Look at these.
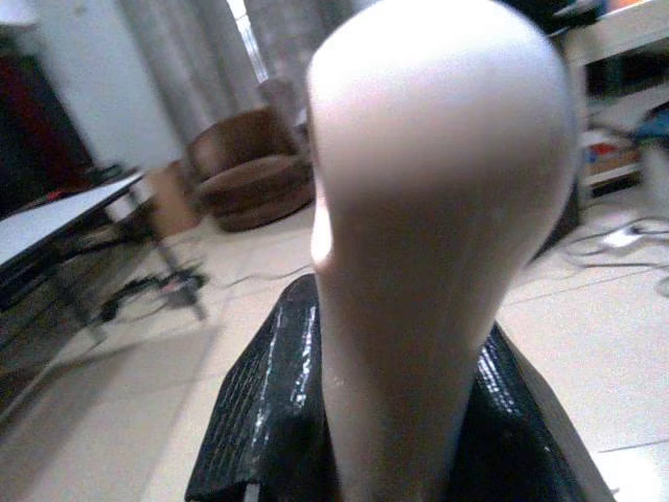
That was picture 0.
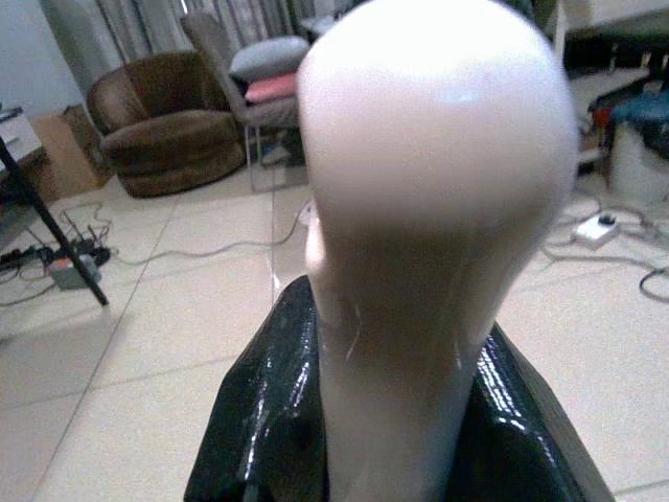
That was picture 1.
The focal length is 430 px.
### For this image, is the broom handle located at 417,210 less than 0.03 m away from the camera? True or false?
False.

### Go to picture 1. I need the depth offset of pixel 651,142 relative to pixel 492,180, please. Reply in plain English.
Roughly 1.090 m farther from the camera.

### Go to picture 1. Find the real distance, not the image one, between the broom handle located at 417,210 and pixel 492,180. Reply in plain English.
Just about 0.010 m.

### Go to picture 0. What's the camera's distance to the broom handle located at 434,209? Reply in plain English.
Looks like 0.051 m.

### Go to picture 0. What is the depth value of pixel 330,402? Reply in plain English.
Roughly 0.058 m.

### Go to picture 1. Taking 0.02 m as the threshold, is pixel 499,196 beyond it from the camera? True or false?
True.

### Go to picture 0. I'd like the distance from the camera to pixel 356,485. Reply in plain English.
The depth is 0.061 m.

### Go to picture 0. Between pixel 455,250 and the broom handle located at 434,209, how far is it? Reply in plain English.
Roughly 0.006 m.

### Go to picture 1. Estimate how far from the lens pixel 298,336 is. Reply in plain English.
About 0.064 m from the camera.

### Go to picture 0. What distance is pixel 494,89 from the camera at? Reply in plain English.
0.048 m, roughly.

